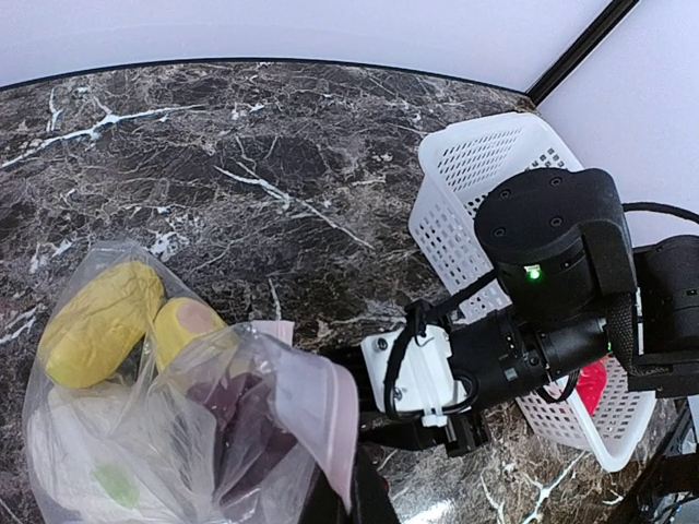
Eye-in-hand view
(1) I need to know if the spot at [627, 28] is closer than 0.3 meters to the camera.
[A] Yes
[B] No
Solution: B
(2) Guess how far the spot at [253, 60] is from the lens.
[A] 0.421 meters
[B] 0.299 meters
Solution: A
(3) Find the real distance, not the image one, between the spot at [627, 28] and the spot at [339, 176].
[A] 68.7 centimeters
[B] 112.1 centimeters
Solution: A
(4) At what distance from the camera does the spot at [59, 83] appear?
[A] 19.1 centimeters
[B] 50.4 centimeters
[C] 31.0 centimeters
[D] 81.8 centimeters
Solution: C
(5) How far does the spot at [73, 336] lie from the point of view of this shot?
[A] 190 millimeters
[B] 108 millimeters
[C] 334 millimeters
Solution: A
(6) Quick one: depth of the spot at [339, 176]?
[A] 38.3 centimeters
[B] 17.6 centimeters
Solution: A
